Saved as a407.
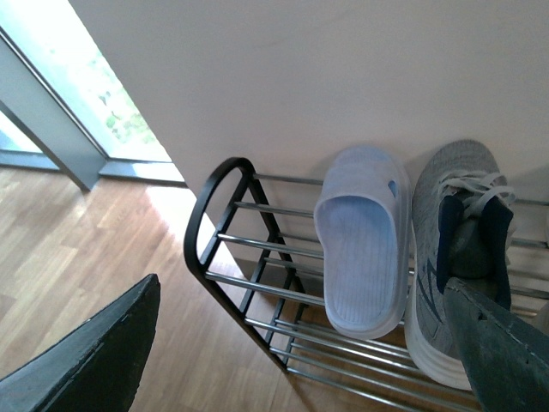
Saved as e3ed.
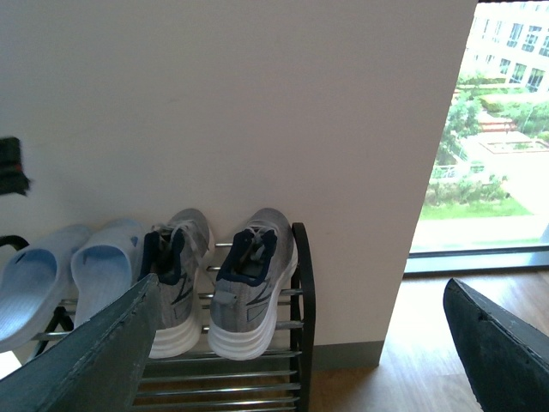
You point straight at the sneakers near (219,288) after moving 3.2 inches left and 9.4 inches down.
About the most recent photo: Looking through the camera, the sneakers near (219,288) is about 17.3 inches away.
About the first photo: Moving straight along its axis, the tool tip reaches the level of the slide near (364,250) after 8.9 inches.
